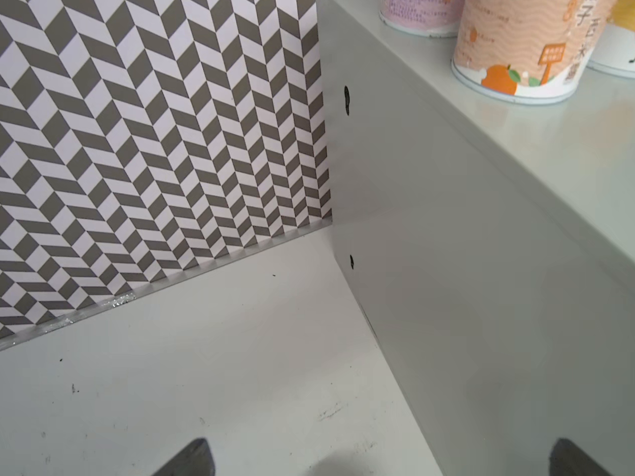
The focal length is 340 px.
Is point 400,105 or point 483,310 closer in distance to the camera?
point 483,310

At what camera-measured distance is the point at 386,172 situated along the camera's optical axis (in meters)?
0.280

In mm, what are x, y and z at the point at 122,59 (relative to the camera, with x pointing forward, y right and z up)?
(413, -200, 174)

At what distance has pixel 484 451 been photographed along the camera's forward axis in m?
0.239

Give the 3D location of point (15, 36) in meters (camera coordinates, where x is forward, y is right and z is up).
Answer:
(0.378, -0.269, 0.169)

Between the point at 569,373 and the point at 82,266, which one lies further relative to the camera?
the point at 82,266

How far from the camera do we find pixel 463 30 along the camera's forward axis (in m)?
0.182

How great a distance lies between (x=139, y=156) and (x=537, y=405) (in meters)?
0.494

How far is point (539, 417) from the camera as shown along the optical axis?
0.166 meters

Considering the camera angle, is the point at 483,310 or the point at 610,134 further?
the point at 483,310

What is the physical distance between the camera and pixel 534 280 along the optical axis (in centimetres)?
14.7

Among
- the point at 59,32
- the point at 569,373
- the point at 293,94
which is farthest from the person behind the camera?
the point at 293,94

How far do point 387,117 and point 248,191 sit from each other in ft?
1.153

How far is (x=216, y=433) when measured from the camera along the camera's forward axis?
0.409 m

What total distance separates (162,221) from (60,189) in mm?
113

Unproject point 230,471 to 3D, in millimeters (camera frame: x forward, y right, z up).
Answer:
(380, -95, -246)

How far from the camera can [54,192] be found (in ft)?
1.536

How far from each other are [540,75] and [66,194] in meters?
0.518

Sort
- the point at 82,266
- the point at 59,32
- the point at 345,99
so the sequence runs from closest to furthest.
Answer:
the point at 345,99 < the point at 59,32 < the point at 82,266

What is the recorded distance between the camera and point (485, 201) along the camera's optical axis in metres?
0.167

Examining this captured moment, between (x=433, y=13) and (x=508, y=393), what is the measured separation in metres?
0.236

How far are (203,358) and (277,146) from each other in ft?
0.999

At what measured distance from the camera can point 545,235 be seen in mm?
134
